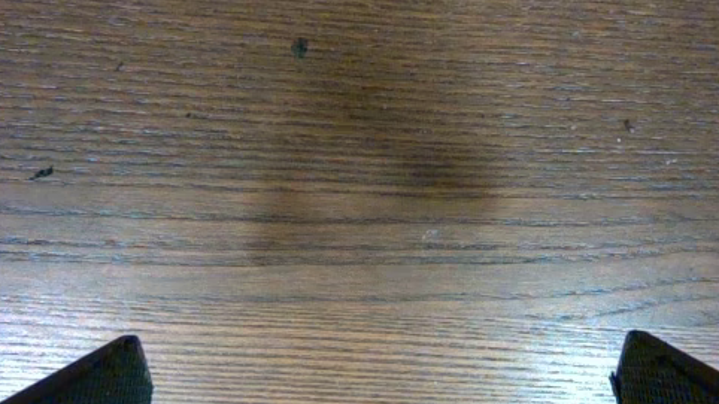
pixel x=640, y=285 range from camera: 13 cm.
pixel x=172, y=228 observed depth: 12 cm.
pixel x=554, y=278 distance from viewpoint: 13 cm.
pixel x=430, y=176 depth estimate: 12 cm.
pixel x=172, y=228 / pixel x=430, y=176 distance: 7 cm.
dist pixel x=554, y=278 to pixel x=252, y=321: 8 cm.
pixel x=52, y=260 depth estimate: 13 cm.
